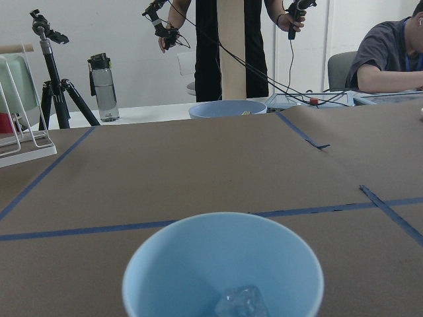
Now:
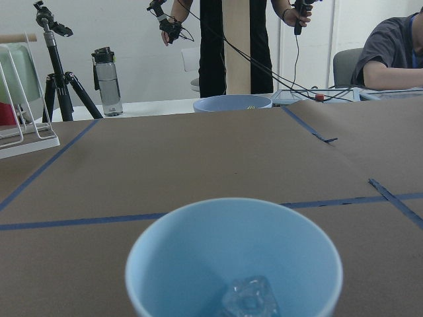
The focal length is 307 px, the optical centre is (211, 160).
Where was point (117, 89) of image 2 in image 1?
[114, 94]
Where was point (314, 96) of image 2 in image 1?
[308, 100]
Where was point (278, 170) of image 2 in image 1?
[272, 177]
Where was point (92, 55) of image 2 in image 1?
[88, 61]
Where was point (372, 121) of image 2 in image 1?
[364, 127]
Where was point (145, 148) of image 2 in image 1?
[142, 156]
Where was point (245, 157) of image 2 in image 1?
[240, 164]
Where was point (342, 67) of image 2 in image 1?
[336, 70]
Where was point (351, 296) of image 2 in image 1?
[340, 301]
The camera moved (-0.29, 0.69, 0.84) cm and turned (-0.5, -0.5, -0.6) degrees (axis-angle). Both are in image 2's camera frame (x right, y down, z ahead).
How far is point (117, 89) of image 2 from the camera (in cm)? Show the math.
Match in image 1: (114, 94)
Lens distortion: small
With the camera's turn undone = (114, 94) rotated by (0.5, 0.5, 0.6) degrees = (117, 90)
Disparity in y = 90 - 89 = 1 px, too small to triangulate
Depth by eye ≈ 109.7 cm
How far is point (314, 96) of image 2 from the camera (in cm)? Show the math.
Match in image 1: (308, 100)
Lens distortion: small
With the camera's turn undone = (308, 100) rotated by (0.5, 0.5, 0.6) degrees = (312, 98)
Disparity in x = 312 - 314 = -2 px, too small to triangulate
Depth by eye ≈ 106.2 cm
